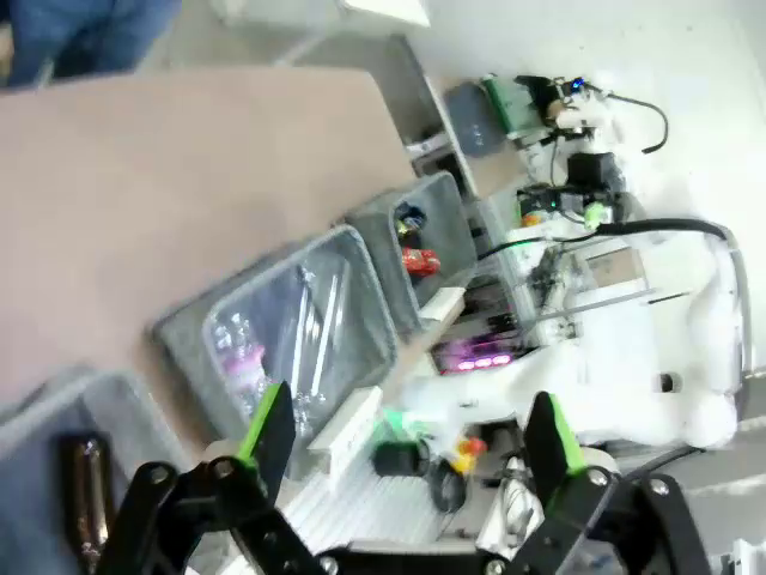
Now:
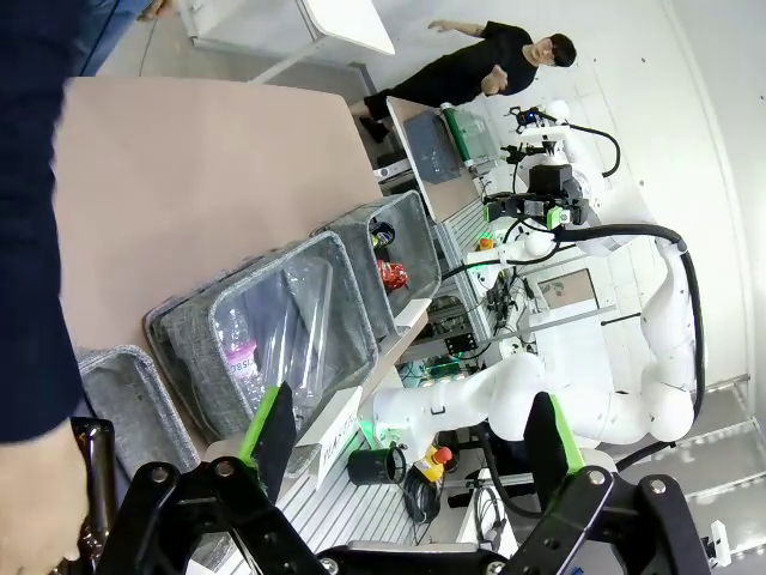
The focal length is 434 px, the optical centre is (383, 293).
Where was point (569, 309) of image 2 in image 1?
[616, 289]
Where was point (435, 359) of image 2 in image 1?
[475, 339]
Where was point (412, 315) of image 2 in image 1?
[440, 306]
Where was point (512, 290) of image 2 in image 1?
[559, 267]
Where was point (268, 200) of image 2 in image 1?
[283, 191]
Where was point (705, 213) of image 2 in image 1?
[755, 192]
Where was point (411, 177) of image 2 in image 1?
[451, 151]
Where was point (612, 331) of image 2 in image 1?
[661, 310]
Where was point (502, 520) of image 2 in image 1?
[529, 510]
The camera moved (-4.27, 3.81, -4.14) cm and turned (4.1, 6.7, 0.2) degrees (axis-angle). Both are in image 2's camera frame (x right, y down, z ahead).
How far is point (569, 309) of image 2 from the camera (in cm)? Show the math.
Same point in image 1: (616, 289)
Lens distortion: too large to triangulate
Depth ≈ 203.6 cm
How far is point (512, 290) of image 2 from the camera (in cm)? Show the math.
Same point in image 1: (559, 267)
Lens distortion: too large to triangulate
Depth ≈ 248.6 cm
